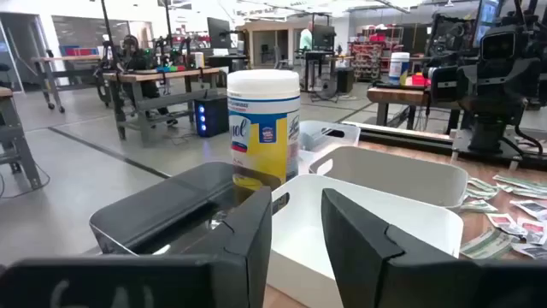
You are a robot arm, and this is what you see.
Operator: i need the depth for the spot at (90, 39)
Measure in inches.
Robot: 199.5 in.
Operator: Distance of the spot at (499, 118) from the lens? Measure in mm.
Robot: 591 mm.
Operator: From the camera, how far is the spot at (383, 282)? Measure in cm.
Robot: 6.1 cm.
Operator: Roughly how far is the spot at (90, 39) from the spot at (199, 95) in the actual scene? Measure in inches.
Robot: 128.6 in.
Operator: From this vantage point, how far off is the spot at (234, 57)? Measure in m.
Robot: 3.977 m.
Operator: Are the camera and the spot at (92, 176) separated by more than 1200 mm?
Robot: Yep.
